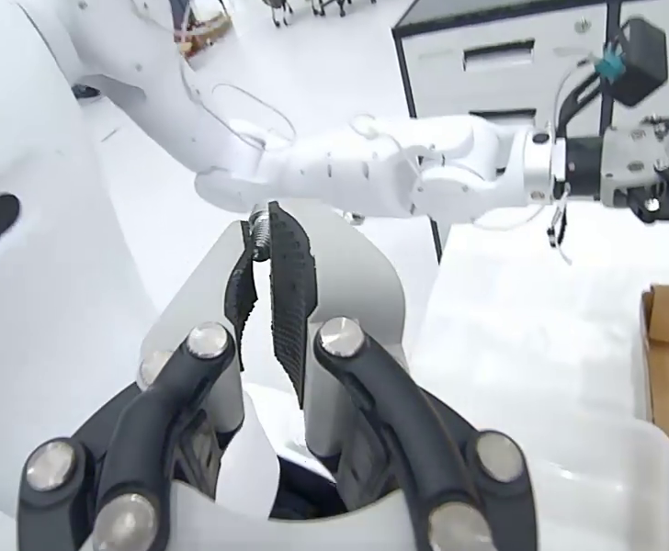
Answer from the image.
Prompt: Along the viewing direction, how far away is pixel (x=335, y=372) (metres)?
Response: approx. 0.086 m

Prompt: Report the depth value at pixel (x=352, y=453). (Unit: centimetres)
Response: approx. 9.0 cm

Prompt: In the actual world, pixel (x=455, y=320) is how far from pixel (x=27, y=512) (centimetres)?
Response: approx. 57.8 cm

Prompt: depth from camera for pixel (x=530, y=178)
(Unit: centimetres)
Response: approx. 40.2 cm

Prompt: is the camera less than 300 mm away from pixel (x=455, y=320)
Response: no

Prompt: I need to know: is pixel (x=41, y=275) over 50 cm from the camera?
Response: no

